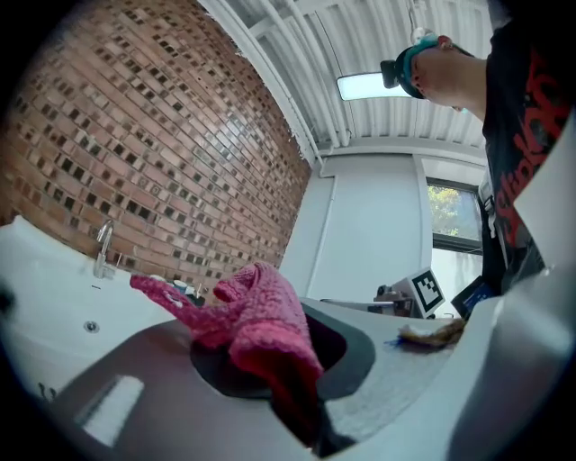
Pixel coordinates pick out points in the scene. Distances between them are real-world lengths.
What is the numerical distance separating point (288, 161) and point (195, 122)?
959mm

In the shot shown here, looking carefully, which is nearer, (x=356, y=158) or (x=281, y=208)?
(x=281, y=208)

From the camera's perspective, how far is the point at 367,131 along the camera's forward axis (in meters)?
1.427

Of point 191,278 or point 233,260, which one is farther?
point 233,260

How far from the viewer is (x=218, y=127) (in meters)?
0.689

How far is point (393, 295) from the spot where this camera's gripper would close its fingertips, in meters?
0.170

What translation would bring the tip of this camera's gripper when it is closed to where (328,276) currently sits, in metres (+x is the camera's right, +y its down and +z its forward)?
(0.344, 0.392, 1.084)

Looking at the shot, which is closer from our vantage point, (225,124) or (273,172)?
(225,124)

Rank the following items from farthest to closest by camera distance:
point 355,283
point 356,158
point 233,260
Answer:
point 356,158, point 355,283, point 233,260

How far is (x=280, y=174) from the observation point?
128.0cm

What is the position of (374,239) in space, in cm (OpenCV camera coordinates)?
(77.4, 9.5, 113.8)

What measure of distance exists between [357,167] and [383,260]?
116.9cm

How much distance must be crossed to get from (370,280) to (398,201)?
32.83 inches

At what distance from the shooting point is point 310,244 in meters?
1.428

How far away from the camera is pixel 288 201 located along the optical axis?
145.8 centimetres

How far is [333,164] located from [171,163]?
1.789m

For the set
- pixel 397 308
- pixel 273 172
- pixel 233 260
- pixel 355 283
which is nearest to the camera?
pixel 397 308

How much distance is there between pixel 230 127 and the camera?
2.493ft

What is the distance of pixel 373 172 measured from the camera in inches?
55.28

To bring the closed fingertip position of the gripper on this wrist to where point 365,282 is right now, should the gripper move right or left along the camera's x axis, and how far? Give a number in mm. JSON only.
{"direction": "right", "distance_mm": 631}

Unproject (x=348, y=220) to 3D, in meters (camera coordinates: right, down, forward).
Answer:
(0.592, -0.089, 1.327)

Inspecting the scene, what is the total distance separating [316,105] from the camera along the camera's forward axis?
1332mm

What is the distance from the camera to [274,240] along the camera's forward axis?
4.382 feet

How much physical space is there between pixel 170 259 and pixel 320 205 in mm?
1469

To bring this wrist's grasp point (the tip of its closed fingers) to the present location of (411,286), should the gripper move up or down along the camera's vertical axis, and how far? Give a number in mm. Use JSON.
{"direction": "down", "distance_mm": 27}

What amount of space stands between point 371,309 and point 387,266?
1145 millimetres

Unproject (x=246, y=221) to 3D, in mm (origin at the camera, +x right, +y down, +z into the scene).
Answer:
(-345, -53, 1017)
